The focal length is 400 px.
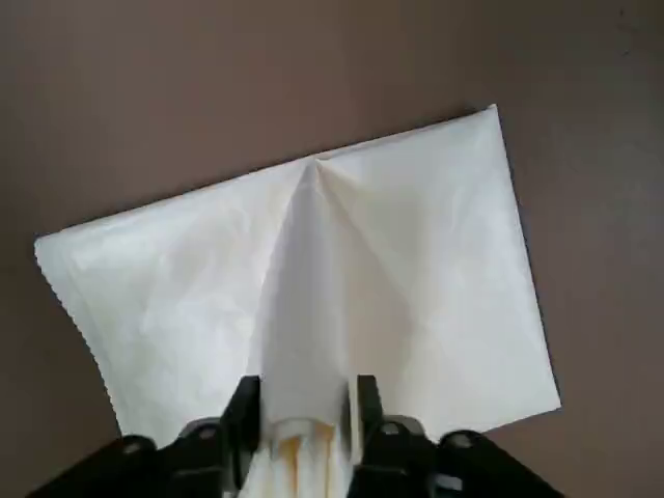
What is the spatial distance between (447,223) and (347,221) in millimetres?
79

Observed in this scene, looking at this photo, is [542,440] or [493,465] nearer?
[493,465]

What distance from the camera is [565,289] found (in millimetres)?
326

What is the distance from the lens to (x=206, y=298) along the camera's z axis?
31.1 centimetres

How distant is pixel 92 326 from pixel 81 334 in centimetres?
1.4

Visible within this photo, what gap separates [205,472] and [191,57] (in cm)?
28.9

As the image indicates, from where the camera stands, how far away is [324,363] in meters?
0.152

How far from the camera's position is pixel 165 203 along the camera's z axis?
0.299 meters

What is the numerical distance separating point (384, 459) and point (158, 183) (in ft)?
0.896

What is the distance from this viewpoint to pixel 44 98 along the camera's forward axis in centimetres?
29.2

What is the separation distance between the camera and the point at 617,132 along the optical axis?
1.009 feet

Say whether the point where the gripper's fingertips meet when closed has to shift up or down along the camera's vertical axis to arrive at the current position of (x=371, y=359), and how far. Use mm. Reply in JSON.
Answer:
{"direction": "down", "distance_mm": 33}

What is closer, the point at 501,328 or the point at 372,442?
the point at 372,442

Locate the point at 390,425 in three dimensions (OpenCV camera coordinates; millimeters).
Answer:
(16, 49, 112)

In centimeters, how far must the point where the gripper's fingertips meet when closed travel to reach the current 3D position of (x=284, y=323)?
2.9

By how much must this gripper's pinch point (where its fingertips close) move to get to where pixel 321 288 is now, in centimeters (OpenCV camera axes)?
(0.3, -3.8, 2.5)

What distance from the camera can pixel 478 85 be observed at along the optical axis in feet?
0.982

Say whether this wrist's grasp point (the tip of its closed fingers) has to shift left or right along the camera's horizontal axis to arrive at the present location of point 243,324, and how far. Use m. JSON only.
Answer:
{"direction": "left", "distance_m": 0.062}

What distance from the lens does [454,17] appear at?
292 mm

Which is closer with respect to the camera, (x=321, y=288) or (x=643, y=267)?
(x=321, y=288)

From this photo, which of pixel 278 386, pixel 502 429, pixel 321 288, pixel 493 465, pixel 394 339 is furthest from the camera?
pixel 502 429

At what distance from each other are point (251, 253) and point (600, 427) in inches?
13.15

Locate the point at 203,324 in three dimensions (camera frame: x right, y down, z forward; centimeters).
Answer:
(-10.2, 5.8, 31.5)

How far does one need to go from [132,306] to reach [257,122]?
0.171m

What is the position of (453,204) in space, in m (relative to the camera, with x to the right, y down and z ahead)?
(0.093, -0.035, 0.309)

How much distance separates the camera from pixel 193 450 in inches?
4.00

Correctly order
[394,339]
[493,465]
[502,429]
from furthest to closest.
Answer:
[502,429] > [394,339] > [493,465]
